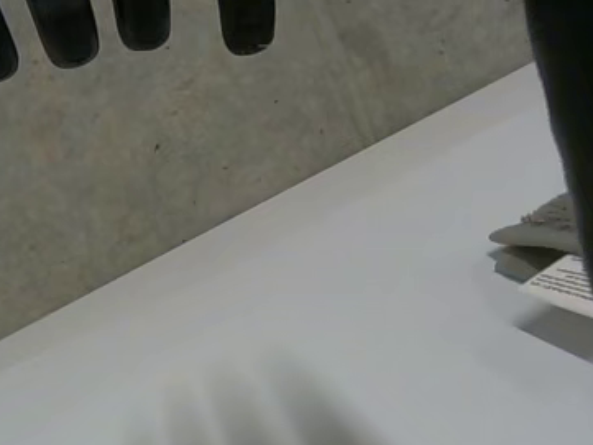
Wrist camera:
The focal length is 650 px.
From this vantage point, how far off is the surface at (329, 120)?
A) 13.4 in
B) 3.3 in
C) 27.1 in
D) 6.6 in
C)
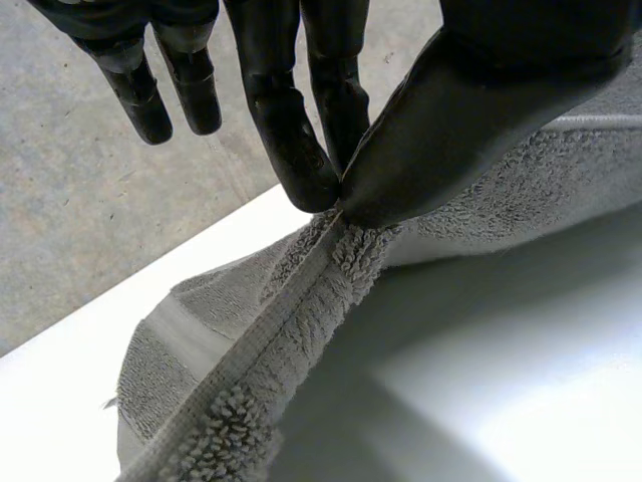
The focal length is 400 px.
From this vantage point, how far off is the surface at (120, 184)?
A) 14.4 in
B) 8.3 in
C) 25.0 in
C)
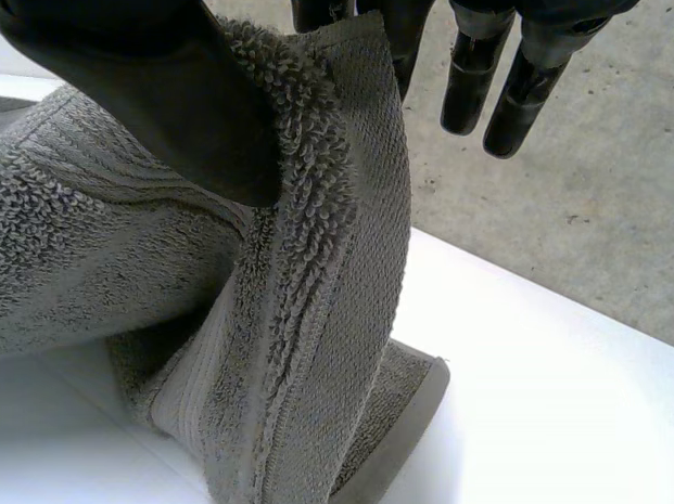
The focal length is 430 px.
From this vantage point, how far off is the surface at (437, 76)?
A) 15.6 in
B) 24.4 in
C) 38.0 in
B)
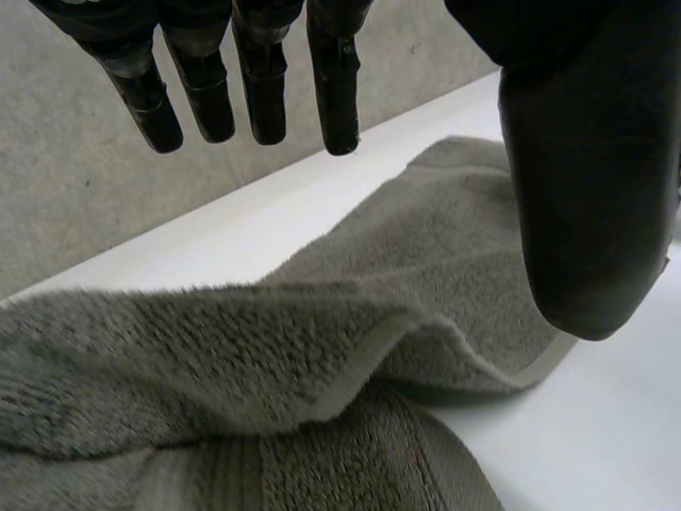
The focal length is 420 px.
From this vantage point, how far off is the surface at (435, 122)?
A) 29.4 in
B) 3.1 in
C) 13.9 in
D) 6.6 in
A)
